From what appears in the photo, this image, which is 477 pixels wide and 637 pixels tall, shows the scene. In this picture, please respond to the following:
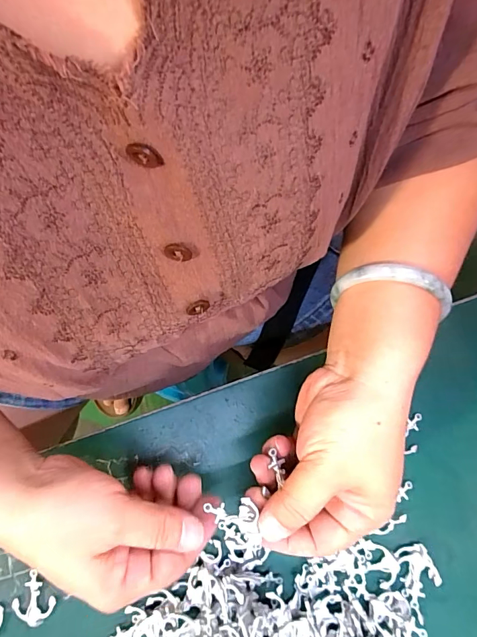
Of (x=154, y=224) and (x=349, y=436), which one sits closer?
(x=154, y=224)

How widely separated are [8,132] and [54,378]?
0.384 ft

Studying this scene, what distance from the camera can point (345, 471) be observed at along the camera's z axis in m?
0.198

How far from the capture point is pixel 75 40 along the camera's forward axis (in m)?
0.122

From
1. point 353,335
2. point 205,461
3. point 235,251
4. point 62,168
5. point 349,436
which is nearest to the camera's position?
point 62,168

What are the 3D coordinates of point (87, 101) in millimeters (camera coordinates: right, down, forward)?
(-53, -74, 131)

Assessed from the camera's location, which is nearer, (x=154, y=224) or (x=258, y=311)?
(x=154, y=224)

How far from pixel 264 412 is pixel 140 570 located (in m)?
0.135

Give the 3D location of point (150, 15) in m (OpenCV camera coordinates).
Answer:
(-0.029, -0.096, 0.123)

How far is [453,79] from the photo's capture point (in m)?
0.205

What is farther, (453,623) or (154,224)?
(453,623)

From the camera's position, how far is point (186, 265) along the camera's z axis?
178 mm

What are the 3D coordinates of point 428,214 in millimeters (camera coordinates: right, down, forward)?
(111, -62, 247)

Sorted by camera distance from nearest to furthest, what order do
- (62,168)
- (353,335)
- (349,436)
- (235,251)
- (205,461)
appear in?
(62,168) < (235,251) < (349,436) < (353,335) < (205,461)

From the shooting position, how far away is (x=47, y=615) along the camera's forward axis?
24.6 cm

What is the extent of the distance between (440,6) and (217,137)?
0.331 feet

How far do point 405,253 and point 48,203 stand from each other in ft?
0.658

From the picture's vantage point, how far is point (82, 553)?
18.0cm

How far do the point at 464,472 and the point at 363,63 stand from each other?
0.928ft

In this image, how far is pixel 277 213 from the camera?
0.578ft

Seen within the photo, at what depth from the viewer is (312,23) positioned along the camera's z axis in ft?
0.458

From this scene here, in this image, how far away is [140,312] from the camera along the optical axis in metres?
0.189

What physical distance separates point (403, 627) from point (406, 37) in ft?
1.105
